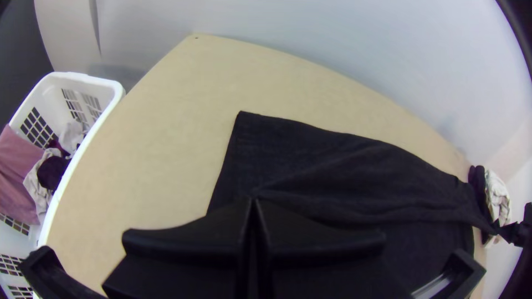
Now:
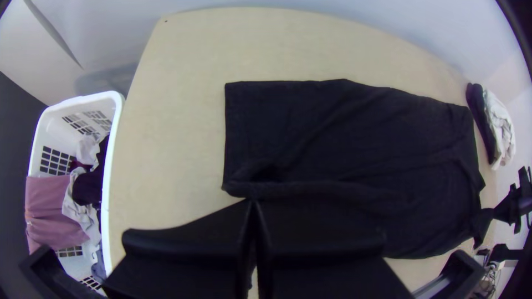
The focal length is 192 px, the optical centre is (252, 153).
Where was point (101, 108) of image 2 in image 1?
[99, 96]
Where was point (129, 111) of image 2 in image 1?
[124, 107]
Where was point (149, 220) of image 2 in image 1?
[97, 234]
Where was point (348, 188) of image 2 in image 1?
hidden
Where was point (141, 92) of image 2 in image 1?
[144, 93]
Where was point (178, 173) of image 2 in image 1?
[149, 194]
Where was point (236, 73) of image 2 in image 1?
[251, 108]
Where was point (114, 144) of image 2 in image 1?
[94, 135]
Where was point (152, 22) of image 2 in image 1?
[182, 35]
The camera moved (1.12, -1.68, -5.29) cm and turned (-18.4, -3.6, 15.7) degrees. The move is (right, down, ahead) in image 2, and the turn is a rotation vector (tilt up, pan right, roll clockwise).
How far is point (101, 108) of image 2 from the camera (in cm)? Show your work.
In image 1: (99, 96)
Lens distortion: too large to triangulate
Estimated depth ≈ 31.5 cm
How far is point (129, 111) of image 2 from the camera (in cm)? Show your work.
In image 1: (124, 107)
Lens distortion: too large to triangulate
Estimated depth ≈ 27.6 cm
